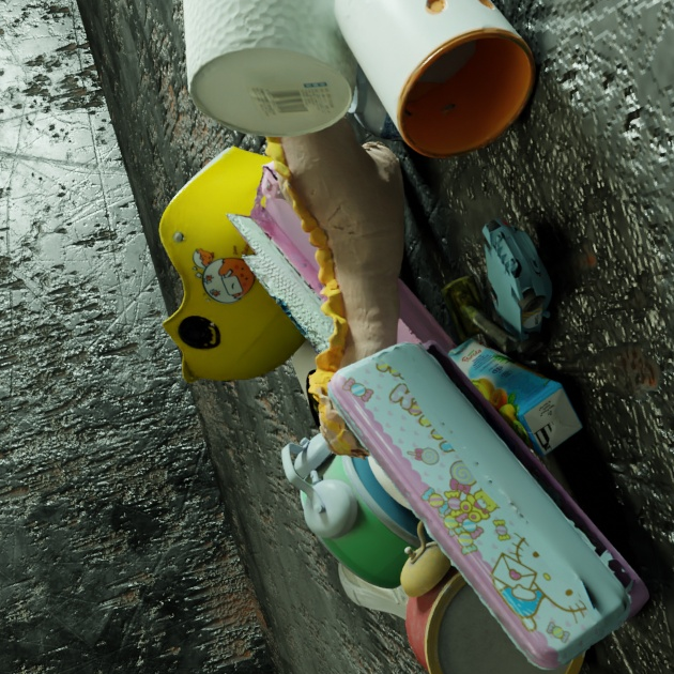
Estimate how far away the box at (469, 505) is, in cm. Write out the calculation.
Edge pixels: (369, 355), (598, 642)
Physical span ≈ 22.2 cm
Apparent span = √((598 − 369)² + (642 − 355)²) = 367 px
Focal length ≈ 980 px
Distance = focal length × physical span ÷ apparent span = 980 × 22.2 ÷ 367 = 59.3 cm
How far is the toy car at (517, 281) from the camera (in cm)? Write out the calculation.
Edge pixels: (504, 223), (534, 343)
Physical span ≈ 7.6 cm
Apparent span = √((534 − 504)² + (343 − 223)²) = 124 px
Distance = focal length × physical span ÷ apparent span = 980 × 7.6 ÷ 124 = 60.1 cm
